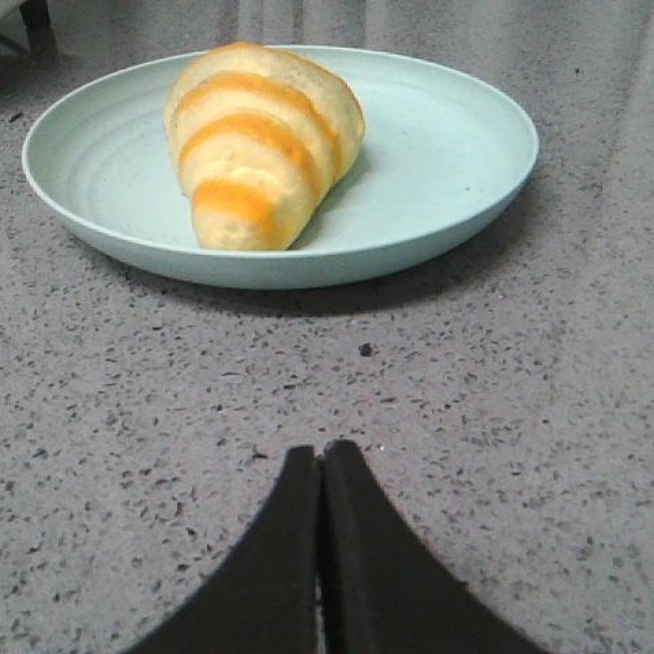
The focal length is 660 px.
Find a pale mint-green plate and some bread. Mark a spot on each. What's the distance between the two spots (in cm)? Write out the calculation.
Pale mint-green plate: at (448, 156), depth: about 30.6 cm
Bread: at (263, 126), depth: about 24.4 cm
Difference in the image plane: about 7.9 cm
Depth difference = 30.6 - 24.4 = 6.2 cm
Straight-line distance = sqrt(difference in the image plane^2 + depth difference^2) = sqrt(7.9^2 + 6.2^2) = 10.0 cm
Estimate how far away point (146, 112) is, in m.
0.33
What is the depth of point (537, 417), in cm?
18.4
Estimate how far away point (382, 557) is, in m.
0.08
